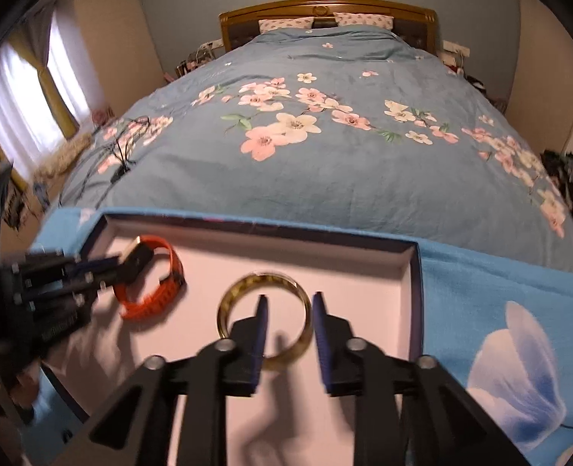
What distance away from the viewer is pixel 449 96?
22.31 inches

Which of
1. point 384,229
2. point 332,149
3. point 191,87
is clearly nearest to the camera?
point 384,229

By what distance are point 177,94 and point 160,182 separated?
73.8 cm

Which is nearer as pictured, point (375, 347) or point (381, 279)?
point (375, 347)

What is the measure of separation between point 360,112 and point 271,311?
20.20 inches

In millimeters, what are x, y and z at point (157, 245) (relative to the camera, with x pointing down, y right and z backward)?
(10, -113, -181)

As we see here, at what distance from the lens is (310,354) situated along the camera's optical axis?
128 millimetres

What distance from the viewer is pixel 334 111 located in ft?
1.486

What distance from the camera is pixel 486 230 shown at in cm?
25.0

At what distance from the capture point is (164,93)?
35.10 inches

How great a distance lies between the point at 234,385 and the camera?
61mm

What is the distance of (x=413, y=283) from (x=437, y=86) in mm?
944

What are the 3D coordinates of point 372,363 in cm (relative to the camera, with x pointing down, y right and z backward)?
(4.2, 2.8, -6.4)

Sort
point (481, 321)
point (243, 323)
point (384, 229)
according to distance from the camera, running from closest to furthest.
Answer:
point (243, 323) → point (481, 321) → point (384, 229)

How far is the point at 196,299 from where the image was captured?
160mm

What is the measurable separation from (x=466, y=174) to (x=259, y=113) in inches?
16.10

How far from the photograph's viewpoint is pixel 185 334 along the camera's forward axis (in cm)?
14.4

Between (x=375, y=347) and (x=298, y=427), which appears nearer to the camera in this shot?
(x=375, y=347)

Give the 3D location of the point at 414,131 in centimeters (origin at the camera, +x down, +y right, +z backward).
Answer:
(-22.7, 27.9, -42.2)

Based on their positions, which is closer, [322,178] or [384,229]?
[384,229]

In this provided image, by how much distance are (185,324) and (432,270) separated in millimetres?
183

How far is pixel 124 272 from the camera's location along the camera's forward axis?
159 millimetres

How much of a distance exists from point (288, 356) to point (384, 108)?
2.040 feet
